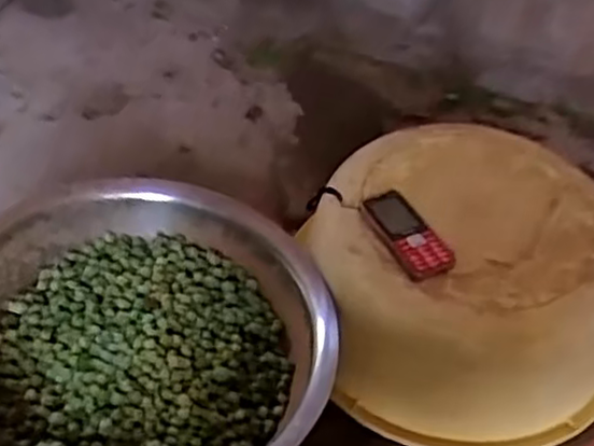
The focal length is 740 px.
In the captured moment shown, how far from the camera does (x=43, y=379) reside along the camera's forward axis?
85.8 cm

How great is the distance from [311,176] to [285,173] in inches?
1.69

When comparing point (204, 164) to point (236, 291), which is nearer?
point (236, 291)

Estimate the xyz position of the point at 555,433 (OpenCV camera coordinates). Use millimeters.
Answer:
(298, 244, 882)

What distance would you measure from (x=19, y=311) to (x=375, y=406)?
1.494 feet

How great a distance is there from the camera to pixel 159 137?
49.31 inches

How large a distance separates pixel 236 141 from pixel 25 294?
456 mm

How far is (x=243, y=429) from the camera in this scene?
83.2cm

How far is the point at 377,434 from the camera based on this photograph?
0.892m

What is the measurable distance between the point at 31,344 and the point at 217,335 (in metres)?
0.231

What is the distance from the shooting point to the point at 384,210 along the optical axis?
33.89 inches

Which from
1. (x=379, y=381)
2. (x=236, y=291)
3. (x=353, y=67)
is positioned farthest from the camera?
(x=353, y=67)

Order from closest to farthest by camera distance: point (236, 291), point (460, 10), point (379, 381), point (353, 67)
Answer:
1. point (379, 381)
2. point (236, 291)
3. point (460, 10)
4. point (353, 67)

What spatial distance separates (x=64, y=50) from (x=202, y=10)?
0.898ft

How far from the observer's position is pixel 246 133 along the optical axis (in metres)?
1.250

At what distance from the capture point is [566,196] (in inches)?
35.45

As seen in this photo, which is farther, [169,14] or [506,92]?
[169,14]

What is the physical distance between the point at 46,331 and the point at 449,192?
0.521 meters

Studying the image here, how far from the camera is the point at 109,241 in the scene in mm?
989

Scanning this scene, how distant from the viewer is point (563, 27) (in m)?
1.135

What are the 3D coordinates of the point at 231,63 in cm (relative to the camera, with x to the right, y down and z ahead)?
(-12.0, -29.4, 136.6)

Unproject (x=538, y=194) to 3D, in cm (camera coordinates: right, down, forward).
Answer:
(28.9, -3.4, 92.1)

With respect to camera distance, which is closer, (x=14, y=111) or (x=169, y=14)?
(x=14, y=111)
